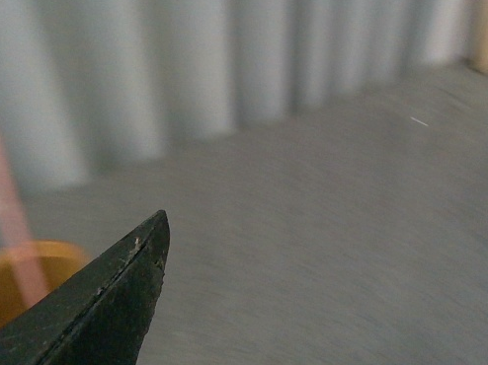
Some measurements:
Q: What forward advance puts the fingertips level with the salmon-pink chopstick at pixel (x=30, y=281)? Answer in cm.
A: It's 12.2 cm.
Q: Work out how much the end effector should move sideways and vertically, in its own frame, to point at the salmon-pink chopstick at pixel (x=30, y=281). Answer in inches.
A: Move the gripper 8.1 in to the left and 6.9 in down.
